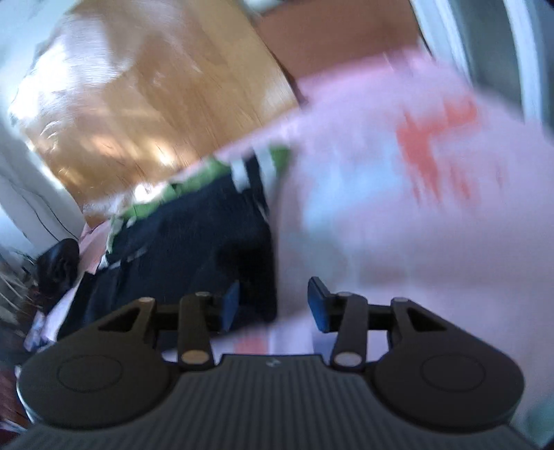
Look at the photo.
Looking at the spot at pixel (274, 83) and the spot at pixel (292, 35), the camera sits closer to the spot at pixel (292, 35).
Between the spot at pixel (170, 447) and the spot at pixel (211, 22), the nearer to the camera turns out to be the spot at pixel (170, 447).
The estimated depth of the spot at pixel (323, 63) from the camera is 0.385 metres.
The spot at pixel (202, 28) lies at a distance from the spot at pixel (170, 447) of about 0.553 metres.
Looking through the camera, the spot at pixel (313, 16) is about 0.325 metres away.
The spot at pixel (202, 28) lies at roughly 0.353 metres from the camera.
